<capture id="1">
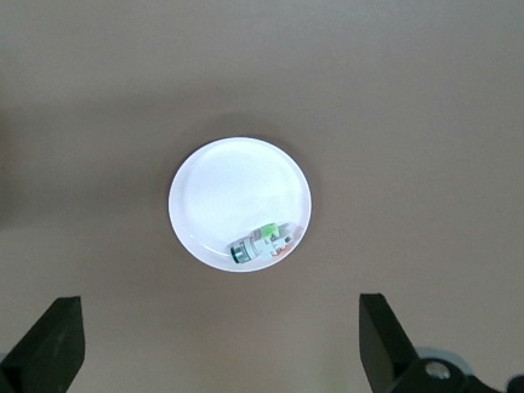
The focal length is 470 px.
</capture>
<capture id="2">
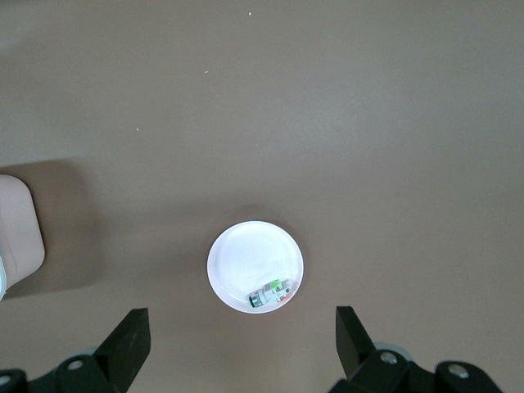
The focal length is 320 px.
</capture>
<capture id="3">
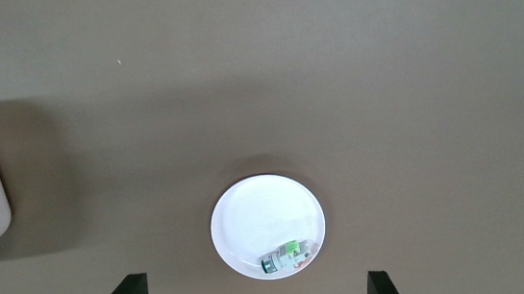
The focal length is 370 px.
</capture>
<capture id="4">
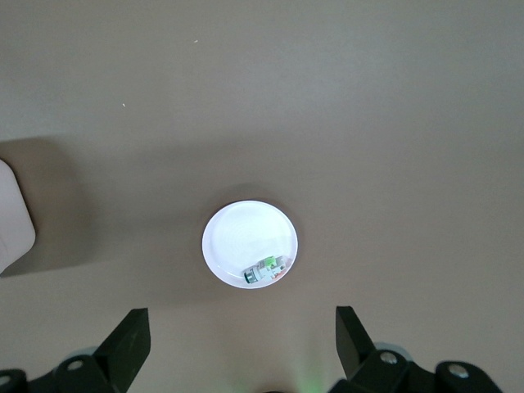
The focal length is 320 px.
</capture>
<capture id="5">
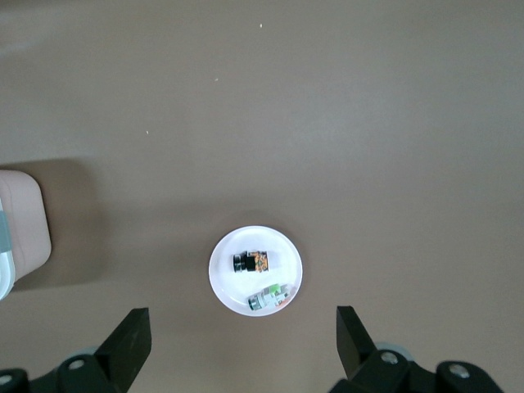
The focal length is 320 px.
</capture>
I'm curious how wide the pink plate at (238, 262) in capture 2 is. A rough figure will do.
I'd estimate 185 mm.
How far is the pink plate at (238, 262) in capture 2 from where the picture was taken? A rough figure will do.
The pink plate at (238, 262) in capture 2 sits about 619 mm away.
